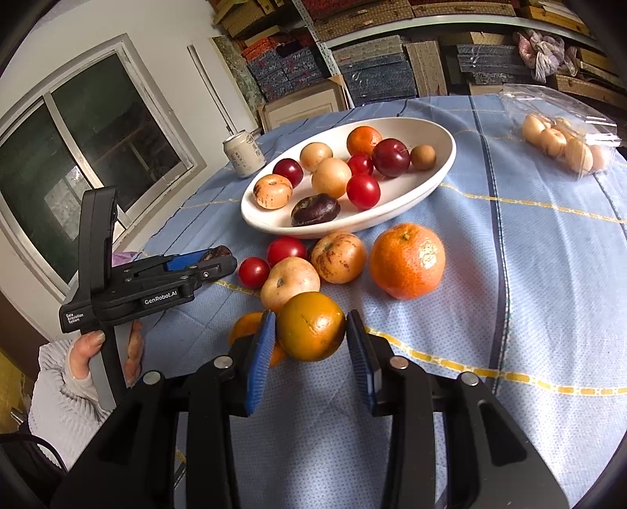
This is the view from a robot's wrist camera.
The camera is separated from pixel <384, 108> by 48.6 cm.
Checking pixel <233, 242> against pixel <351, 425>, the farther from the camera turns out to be pixel <233, 242>.
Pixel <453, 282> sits 13.9 cm from the camera.
